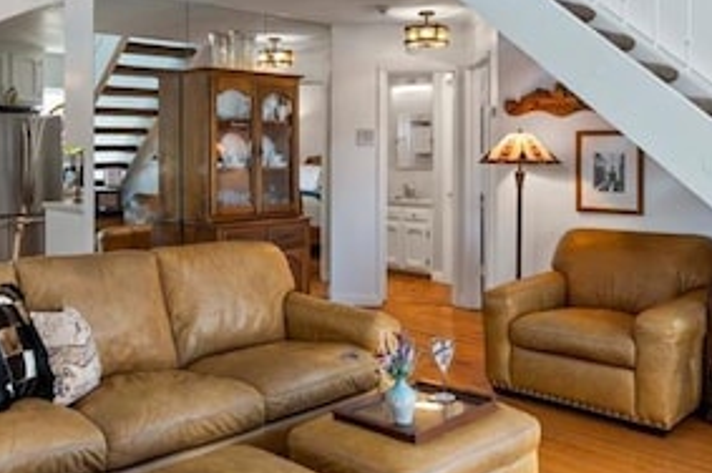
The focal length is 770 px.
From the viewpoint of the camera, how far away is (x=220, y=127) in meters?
5.11

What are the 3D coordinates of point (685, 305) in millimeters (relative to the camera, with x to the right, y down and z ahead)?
(1541, 304, 3926)

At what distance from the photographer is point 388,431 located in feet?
8.36

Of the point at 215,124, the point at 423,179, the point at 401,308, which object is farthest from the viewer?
the point at 423,179

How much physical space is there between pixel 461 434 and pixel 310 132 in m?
5.61

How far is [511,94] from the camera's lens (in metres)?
5.20

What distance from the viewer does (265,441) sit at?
303cm

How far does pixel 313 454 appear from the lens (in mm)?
2540

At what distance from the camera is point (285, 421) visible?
3.07 metres

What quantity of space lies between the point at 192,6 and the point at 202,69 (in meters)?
0.57

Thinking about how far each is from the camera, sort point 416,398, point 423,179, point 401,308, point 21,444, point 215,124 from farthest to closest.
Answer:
point 423,179 → point 401,308 → point 215,124 → point 416,398 → point 21,444

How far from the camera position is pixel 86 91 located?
4.79 m

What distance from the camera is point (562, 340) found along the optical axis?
4036mm

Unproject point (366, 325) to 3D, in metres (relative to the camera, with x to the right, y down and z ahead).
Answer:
(0.03, 0.38, 3.46)

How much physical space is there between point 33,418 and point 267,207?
3.18 meters

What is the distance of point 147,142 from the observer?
5.41 metres

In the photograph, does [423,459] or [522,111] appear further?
[522,111]

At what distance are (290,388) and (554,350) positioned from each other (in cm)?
160

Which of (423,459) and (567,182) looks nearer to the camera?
(423,459)

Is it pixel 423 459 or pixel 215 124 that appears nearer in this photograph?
pixel 423 459

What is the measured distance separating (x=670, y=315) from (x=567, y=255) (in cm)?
95

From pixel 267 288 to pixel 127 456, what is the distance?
1302 mm

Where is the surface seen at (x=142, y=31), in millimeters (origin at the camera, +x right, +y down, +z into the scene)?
(-1485, -1418, 5090)
